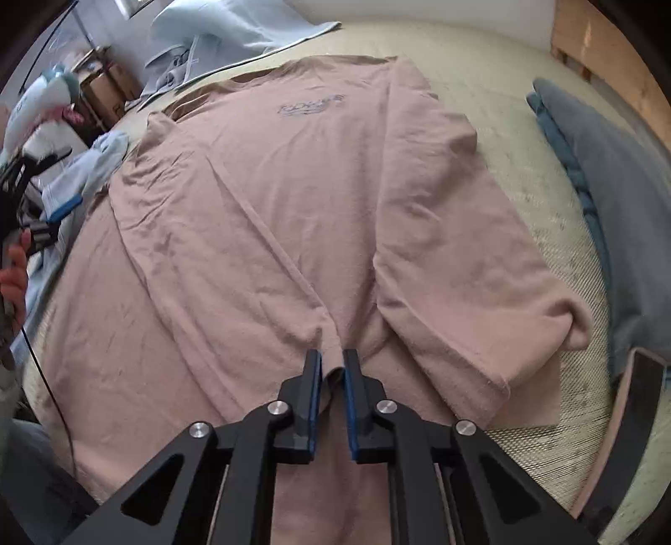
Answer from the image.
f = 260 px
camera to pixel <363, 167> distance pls 18.3 cm
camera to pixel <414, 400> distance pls 11.9 cm
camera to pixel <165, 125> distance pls 31.5 cm
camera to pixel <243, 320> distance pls 15.1 cm
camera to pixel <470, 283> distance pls 13.6 cm
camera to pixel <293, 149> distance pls 21.3 cm
